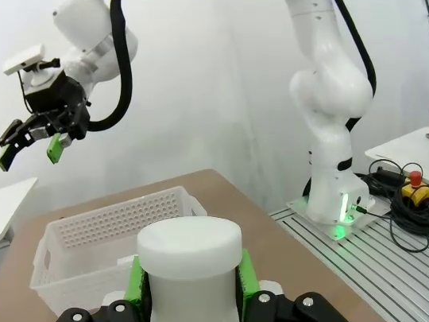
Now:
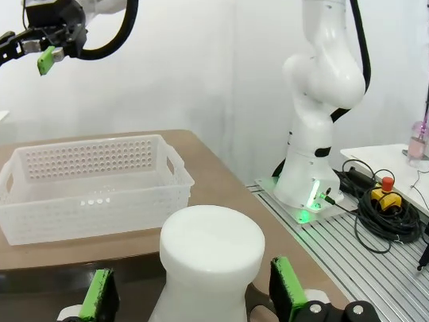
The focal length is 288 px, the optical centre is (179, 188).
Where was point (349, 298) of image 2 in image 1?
[393, 306]
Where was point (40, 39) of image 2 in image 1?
[46, 125]
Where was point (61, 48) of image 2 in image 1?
[67, 134]
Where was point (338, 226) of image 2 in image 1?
[374, 233]
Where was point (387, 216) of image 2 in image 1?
[421, 211]
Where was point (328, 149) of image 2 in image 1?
[350, 160]
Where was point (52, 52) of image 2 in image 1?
[58, 139]
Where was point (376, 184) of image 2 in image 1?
[406, 178]
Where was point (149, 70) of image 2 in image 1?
[164, 113]
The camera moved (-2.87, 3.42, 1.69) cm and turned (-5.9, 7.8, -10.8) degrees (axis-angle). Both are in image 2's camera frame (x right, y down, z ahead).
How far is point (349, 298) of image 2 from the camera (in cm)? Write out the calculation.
Same point in image 1: (393, 306)
Lens distortion: too large to triangulate
Depth ≈ 47.0 cm
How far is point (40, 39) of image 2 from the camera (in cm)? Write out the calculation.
Same point in image 1: (46, 125)
Lens distortion: too large to triangulate
Depth ≈ 32.4 cm
